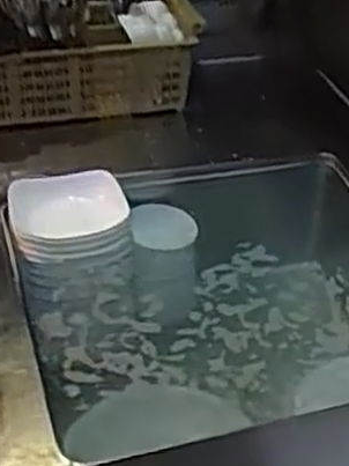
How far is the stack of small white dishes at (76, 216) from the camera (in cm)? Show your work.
Endpoints: (7, 211), (130, 211)
Physical size ≈ 16.8 cm
Size in pixels = 130 - 7 = 123 px
Focal length ≈ 840 px
Depth = focal length · physical size / size in pixels = 840 · 16.8 / 123 = 114.7 cm
